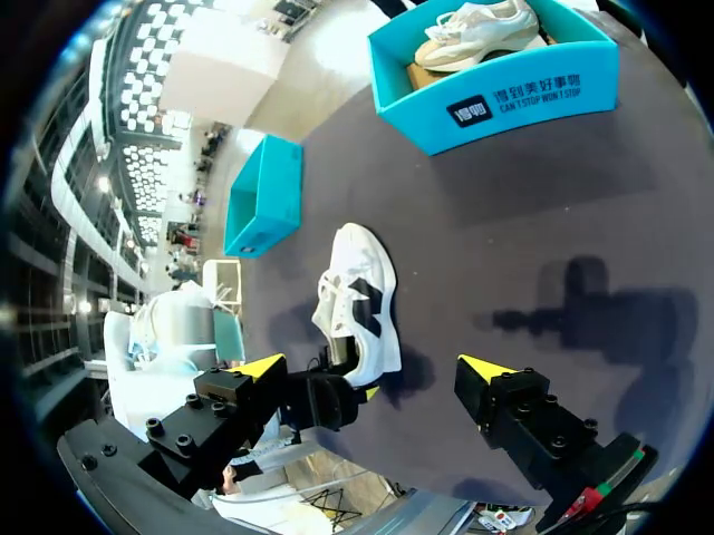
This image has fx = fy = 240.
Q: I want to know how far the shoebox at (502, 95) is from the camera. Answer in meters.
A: 0.201 m.
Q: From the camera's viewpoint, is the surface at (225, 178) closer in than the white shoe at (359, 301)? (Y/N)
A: N.
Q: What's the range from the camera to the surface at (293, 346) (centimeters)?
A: 63.3 cm.
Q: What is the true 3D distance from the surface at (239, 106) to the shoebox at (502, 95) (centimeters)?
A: 686.0 cm.
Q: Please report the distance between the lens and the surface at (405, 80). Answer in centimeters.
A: 36.3 cm.
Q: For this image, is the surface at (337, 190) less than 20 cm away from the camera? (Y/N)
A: N.
